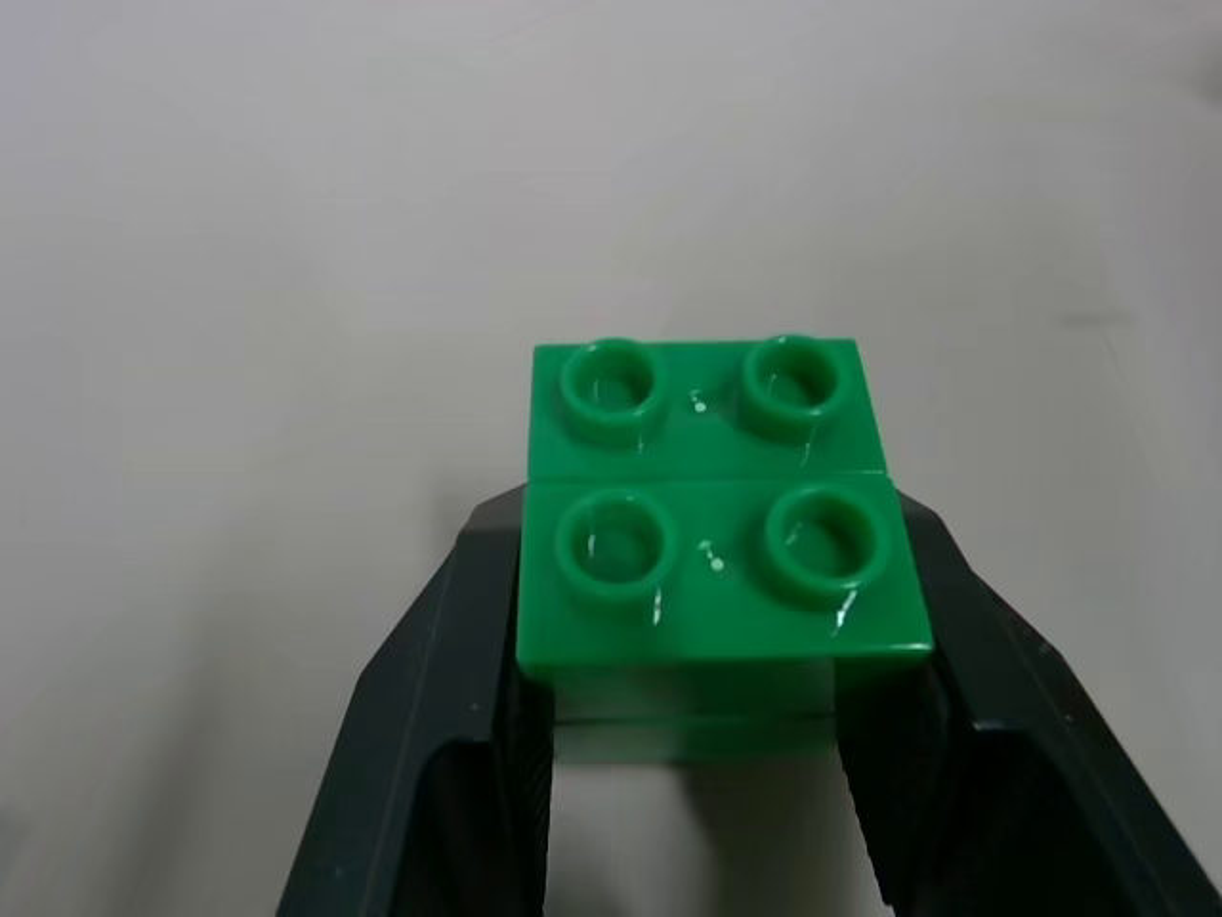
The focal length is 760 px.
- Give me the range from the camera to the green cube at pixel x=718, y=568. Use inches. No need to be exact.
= 3
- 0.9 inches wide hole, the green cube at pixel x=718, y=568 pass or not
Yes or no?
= no
